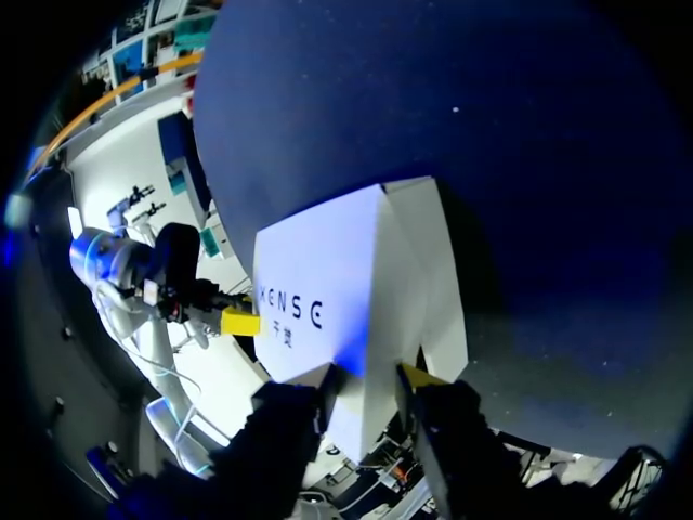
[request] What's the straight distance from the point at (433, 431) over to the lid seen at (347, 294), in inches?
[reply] 2.7 in.
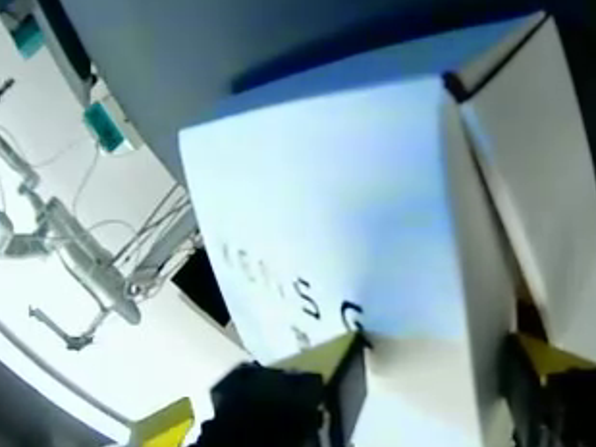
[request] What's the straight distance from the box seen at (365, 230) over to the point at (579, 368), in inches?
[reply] 2.3 in.
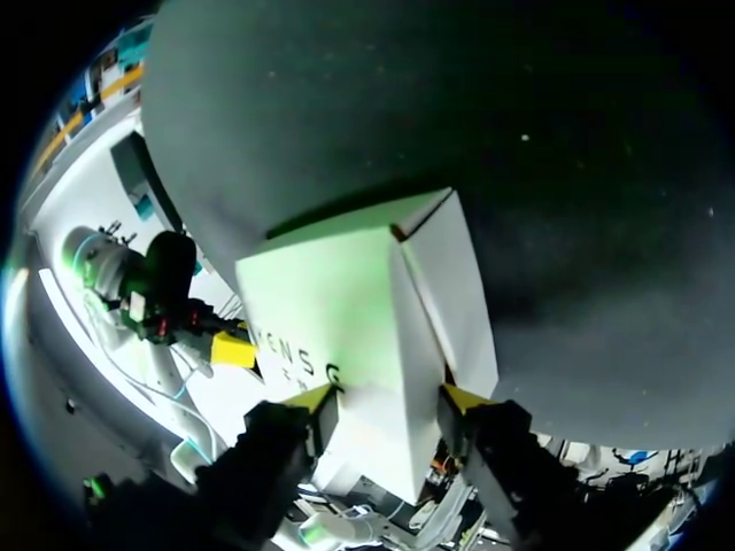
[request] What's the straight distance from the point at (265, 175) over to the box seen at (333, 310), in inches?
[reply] 4.5 in.
